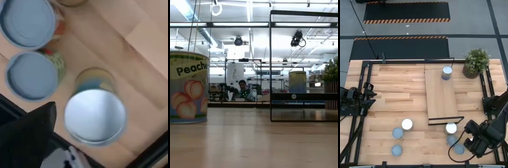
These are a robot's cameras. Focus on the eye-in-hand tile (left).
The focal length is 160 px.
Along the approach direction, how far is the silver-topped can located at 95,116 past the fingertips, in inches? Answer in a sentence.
Projected onto the approach axis, the distance from the fingertips to the silver-topped can located at 95,116 comes to 2 in.
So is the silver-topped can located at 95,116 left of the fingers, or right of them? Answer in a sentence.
To grasp the silver-topped can located at 95,116, the jaws have to slide left.
